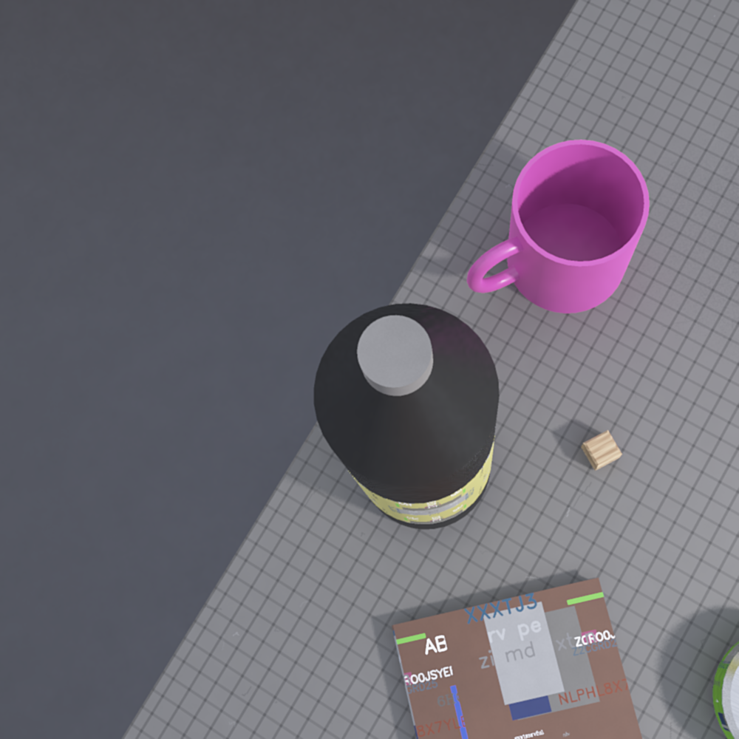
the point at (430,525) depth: 703 mm.
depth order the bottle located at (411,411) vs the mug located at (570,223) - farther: The mug.
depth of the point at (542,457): 731 mm.
